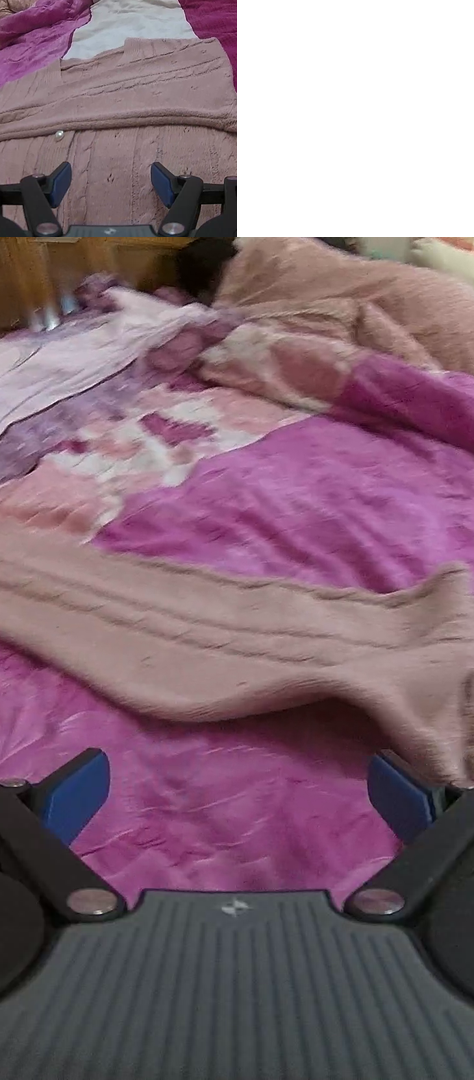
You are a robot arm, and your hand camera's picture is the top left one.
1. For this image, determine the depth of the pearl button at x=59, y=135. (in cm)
24
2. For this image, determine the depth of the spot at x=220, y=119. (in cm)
19
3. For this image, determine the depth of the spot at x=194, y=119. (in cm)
20
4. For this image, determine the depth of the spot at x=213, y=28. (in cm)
35
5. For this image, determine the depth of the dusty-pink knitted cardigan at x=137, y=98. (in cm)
26
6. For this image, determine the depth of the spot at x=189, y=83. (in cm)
26
